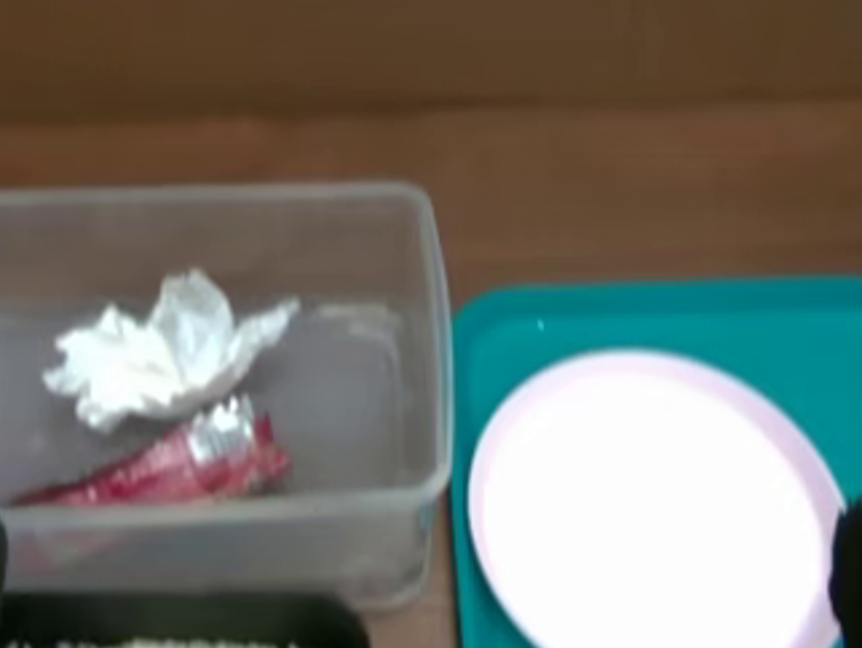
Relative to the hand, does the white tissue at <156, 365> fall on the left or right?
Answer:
To reach the white tissue at <156, 365>, the hand has to go left.
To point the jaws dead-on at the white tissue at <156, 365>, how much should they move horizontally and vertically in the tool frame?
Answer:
To line the gripper up with the white tissue at <156, 365> in its own frame, it should move 5.5 inches to the left and 7.8 inches down.
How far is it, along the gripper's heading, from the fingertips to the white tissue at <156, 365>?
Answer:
To be level with the white tissue at <156, 365>, the gripper must still advance 12.0 inches.
